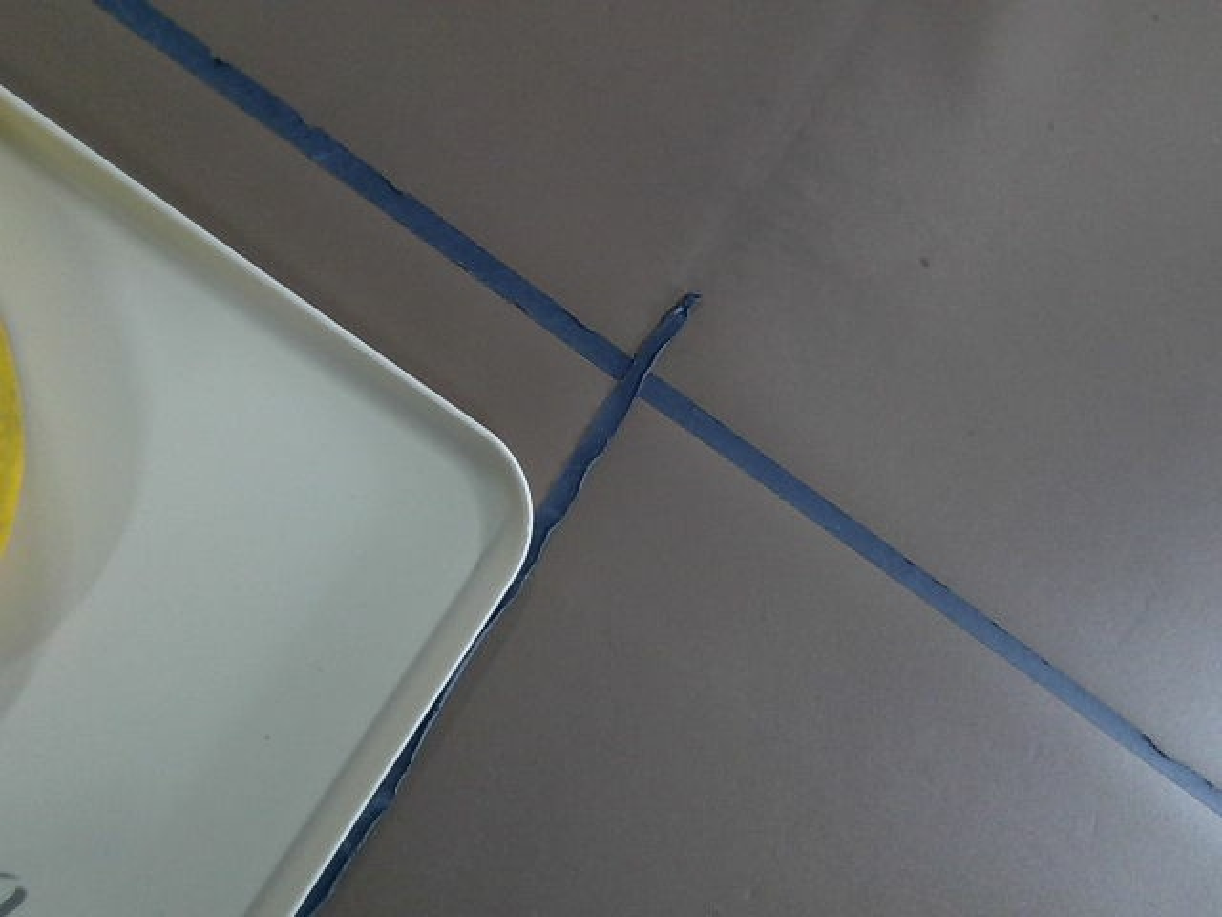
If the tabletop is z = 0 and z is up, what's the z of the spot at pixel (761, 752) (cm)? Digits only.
0.0
